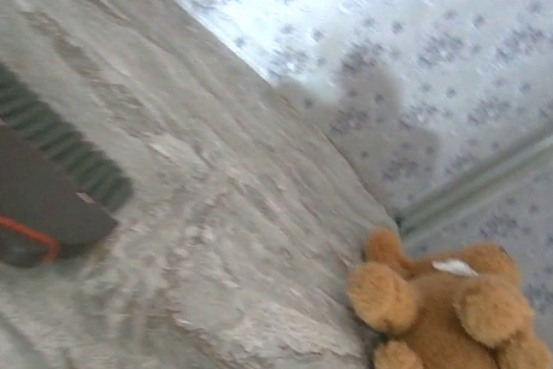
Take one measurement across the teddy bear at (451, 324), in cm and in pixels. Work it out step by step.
Actual size ≈ 11.6 cm
Edge pixels: (374, 354), (523, 297)
Size in pixels = √((523 − 374)² + (354 − 297)²) = 160 px
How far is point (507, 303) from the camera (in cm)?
33.2
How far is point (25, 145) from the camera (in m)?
0.234
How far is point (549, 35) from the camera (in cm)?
51.8
